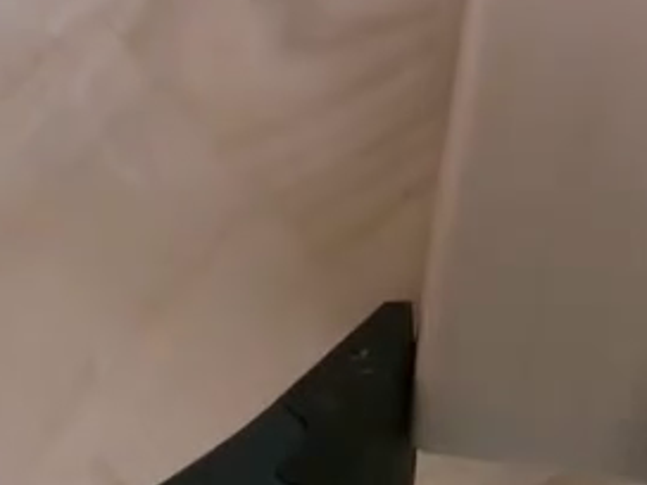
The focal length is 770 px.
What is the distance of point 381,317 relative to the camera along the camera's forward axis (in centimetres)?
9.8

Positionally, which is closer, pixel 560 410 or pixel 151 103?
pixel 560 410

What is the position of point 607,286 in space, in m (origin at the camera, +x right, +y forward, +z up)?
(0.031, 0.081, -0.005)

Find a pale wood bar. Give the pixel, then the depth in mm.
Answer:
(605,165), 78 mm

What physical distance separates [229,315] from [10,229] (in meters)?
0.03

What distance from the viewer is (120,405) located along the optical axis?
0.12 m

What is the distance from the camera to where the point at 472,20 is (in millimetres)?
77

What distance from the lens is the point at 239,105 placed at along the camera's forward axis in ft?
0.36

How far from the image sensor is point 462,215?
8.2 centimetres

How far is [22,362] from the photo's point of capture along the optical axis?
12.2 centimetres

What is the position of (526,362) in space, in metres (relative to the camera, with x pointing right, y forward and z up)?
(0.023, 0.086, -0.014)

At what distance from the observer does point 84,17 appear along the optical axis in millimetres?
109

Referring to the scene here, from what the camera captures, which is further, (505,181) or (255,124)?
(255,124)

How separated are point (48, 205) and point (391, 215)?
4.8 centimetres

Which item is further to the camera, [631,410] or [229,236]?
[229,236]

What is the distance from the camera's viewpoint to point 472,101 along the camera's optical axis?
0.08 m

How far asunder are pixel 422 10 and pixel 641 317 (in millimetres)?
51

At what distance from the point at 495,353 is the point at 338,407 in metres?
0.02
